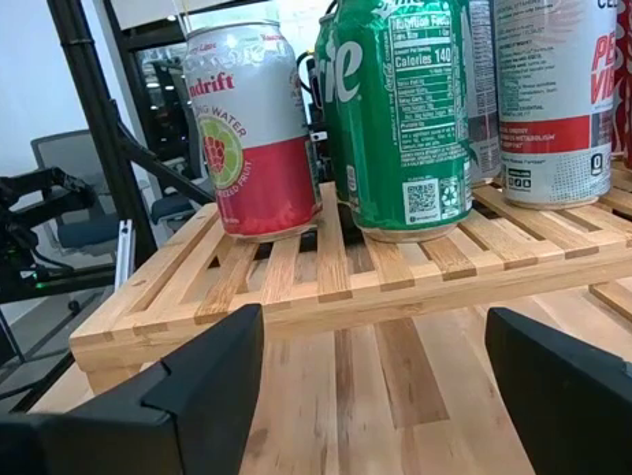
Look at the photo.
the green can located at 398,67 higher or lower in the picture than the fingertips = higher
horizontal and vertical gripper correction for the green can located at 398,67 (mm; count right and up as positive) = (13, 61)
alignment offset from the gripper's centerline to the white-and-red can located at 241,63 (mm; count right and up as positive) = (-66, 64)
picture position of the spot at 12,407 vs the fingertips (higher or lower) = lower
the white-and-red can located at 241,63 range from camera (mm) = 236
